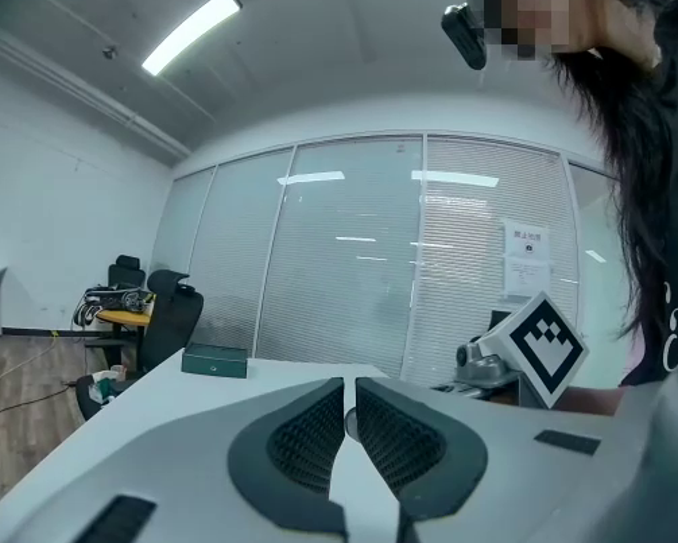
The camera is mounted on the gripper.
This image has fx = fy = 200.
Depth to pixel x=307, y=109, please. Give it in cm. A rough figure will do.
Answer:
Estimated at 170 centimetres.
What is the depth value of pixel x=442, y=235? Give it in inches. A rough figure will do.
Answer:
Roughly 45 inches from the viewpoint.
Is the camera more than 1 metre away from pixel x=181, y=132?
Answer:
Yes.
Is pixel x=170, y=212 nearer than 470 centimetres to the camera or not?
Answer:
Yes.
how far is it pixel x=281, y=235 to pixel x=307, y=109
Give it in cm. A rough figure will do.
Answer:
That's roughly 132 centimetres.
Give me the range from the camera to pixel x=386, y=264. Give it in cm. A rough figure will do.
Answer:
123 centimetres.
